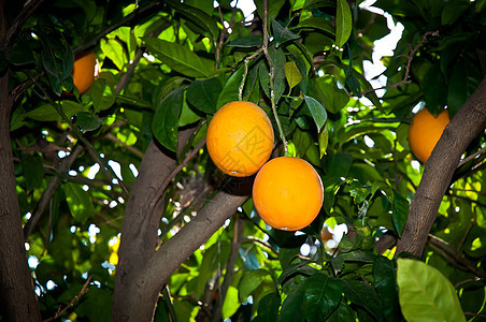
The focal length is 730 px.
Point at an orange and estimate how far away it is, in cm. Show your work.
Position in the image: (240, 138)
Endpoints: (237, 176), (242, 102)
Size in pixels = sqrt((242 - 237)^2 + (176 - 102)^2) = 74 px
Real size: about 7.5 cm
Depth = focal length * real size / size in pixels = 730 * 7.5 / 74 = 74.0 cm
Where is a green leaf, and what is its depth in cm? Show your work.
Position in the image: (180, 58)
Endpoints: (142, 39), (211, 73)
Size in pixels = sqrt((211 - 142)^2 + (73 - 39)^2) = 77 px
Real size: about 9.4 cm
Depth = focal length * real size / size in pixels = 730 * 9.4 / 77 = 89.1 cm
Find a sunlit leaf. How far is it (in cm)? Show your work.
Position in the image: (168, 119)
Endpoints: (165, 146), (173, 90)
Size in pixels = sqrt((173 - 165)^2 + (146 - 90)^2) = 57 px
Real size: about 6.6 cm
Depth = focal length * real size / size in pixels = 730 * 6.6 / 57 = 84.5 cm
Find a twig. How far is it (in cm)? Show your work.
Position in the image: (51, 190)
Endpoints: (24, 235), (79, 145)
Size in pixels = sqrt((79 - 24)^2 + (235 - 145)^2) = 105 px
Real size: about 14.7 cm
Depth = focal length * real size / size in pixels = 730 * 14.7 / 105 = 102.2 cm
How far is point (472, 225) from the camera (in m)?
1.137
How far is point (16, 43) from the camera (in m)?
0.894
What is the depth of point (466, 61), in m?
1.001
